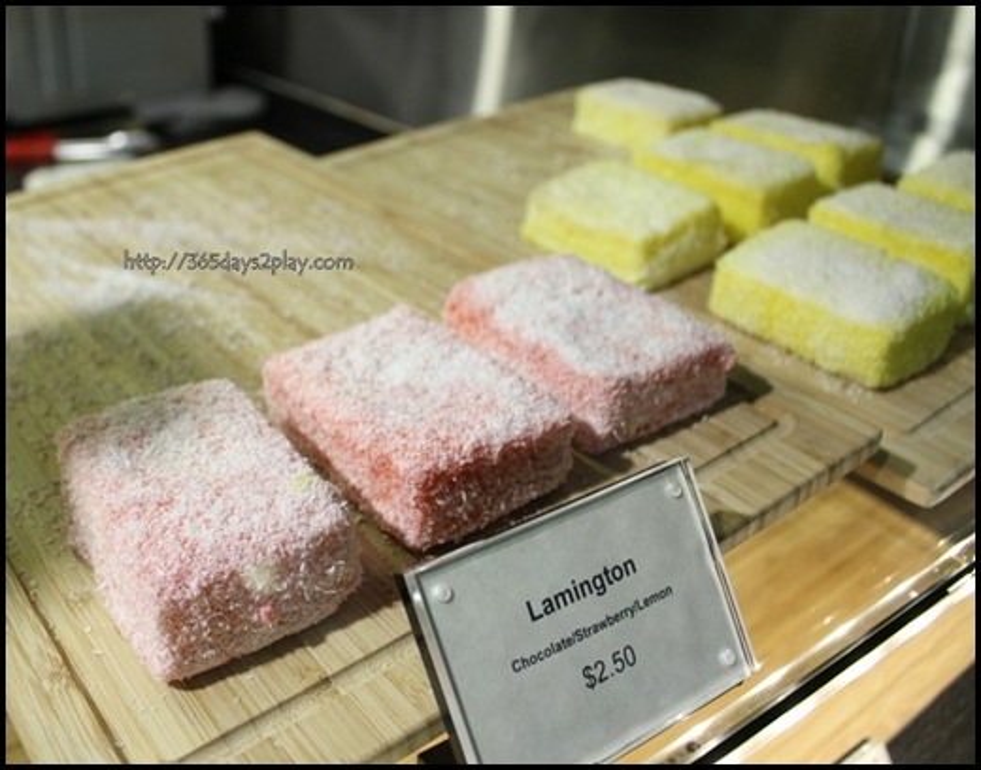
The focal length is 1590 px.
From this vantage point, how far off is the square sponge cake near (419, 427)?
About 40.8 centimetres.
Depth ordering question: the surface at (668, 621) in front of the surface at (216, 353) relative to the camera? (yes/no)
Yes.
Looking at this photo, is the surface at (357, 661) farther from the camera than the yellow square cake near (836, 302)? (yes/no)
No.
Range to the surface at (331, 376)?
It's about 42.9 centimetres away.
